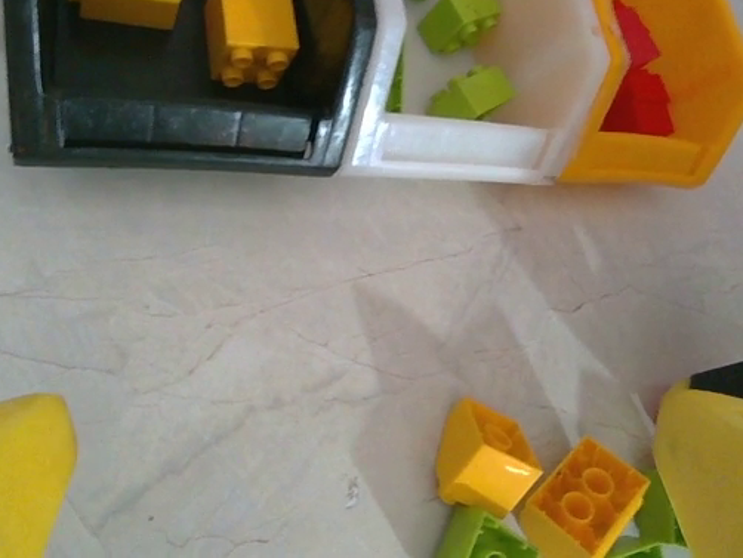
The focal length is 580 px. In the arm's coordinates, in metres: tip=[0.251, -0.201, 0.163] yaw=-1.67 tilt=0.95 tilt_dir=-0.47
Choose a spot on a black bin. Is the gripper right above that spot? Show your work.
Black bin: pixel (175, 126)
Spot straight below the gripper: (183, 442)
Offset right in the picture ~ -0.023 m
Offset up in the picture ~ 0.105 m
Picture right, in the arm's axes = (cos(yaw), sin(yaw)) = (cos(-1.67), sin(-1.67)) = (-0.099, -0.995)
Picture up, in the arm's axes = (-sin(yaw), cos(yaw)) = (0.995, -0.099)
Move = offset right * picture right + offset up * picture up = -0.023 * (-0.099, -0.995) + 0.105 * (0.995, -0.099) = (0.107, 0.012) m
Goal = tip + move = (0.251, -0.201) + (0.107, 0.012) = (0.358, -0.189) m
Length of the move = sqrt(0.107**2 + 0.012**2) = 0.108 m
Lined up (within 0.02 m)? 0.108 >= 0.02, so no
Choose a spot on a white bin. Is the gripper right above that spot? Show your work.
White bin: pixel (441, 148)
Spot straight below the gripper: (183, 442)
Offset right in the picture ~ 0.090 m
Offset up in the picture ~ 0.120 m
Picture right, in the arm's axes = (cos(yaw), sin(yaw)) = (cos(-1.67), sin(-1.67)) = (-0.099, -0.995)
Picture up, in the arm's axes = (-sin(yaw), cos(yaw)) = (0.995, -0.099)
Move = offset right * picture right + offset up * picture up = 0.090 * (-0.099, -0.995) + 0.120 * (0.995, -0.099) = (0.110, -0.101) m
Goal = tip + move = (0.251, -0.201) + (0.110, -0.101) = (0.361, -0.302) m
Length of the move = sqrt(0.110**2 + (-0.101)**2) = 0.149 m
Lined up (within 0.02 m)? 0.149 >= 0.02, so no
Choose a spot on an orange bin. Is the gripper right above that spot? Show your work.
Orange bin: pixel (634, 159)
Spot straight below the gripper: (183, 442)
Offset right in the picture ~ 0.215 m
Offset up in the picture ~ 0.142 m
Picture right, in the arm's axes = (cos(yaw), sin(yaw)) = (cos(-1.67), sin(-1.67)) = (-0.099, -0.995)
Picture up, in the arm's axes = (-sin(yaw), cos(yaw)) = (0.995, -0.099)
Move = offset right * picture right + offset up * picture up = 0.215 * (-0.099, -0.995) + 0.142 * (0.995, -0.099) = (0.120, -0.228) m
Goal = tip + move = (0.251, -0.201) + (0.120, -0.228) = (0.371, -0.429) m
Length of the move = sqrt(0.120**2 + (-0.228)**2) = 0.258 m
Lined up (within 0.02 m)? 0.258 >= 0.02, so no
